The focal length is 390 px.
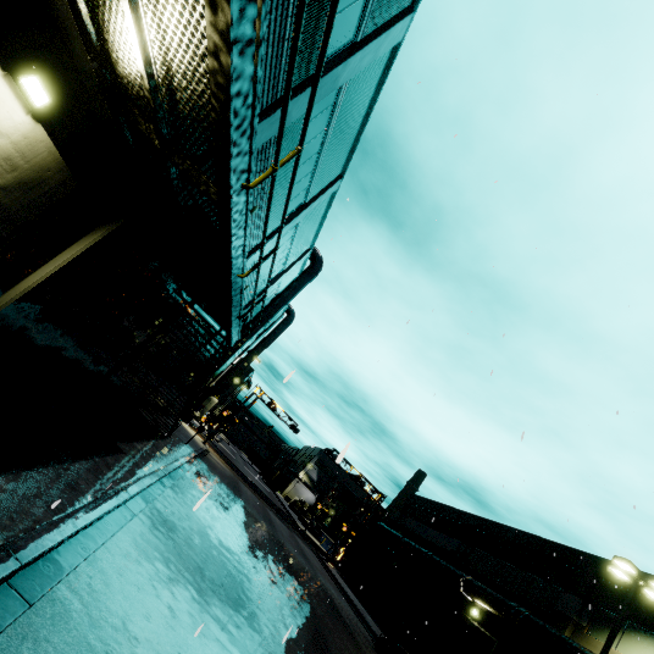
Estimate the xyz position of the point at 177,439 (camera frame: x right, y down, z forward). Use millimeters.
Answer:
(-9528, 7260, 24270)

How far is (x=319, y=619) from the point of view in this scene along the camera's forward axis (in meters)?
15.3

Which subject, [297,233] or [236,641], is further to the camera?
[297,233]

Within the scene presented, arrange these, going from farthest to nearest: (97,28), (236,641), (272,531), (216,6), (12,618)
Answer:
(272,531) → (236,641) → (97,28) → (12,618) → (216,6)

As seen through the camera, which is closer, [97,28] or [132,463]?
[97,28]

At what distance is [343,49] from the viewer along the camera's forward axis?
11.2m

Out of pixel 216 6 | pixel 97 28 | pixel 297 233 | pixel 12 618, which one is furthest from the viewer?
pixel 297 233

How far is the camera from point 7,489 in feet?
17.3

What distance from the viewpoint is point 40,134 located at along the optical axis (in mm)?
5907

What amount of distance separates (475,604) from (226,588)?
21467 millimetres

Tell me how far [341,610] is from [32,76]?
25.9 m

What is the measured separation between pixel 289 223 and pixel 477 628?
85.1 feet

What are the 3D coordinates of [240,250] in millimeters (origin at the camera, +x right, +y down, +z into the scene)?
(-1524, -1309, 6938)

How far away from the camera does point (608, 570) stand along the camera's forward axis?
752 inches

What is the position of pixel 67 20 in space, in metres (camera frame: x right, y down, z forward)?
(-3.28, -3.84, 5.11)

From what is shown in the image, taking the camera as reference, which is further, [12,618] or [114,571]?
[114,571]

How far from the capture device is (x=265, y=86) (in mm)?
9485

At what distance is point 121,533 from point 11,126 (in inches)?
287

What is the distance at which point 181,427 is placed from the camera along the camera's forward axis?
32.9 m

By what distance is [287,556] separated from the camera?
876 inches

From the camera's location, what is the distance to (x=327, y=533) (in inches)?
2262

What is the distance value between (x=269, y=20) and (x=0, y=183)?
18.9 feet

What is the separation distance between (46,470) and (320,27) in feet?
36.1
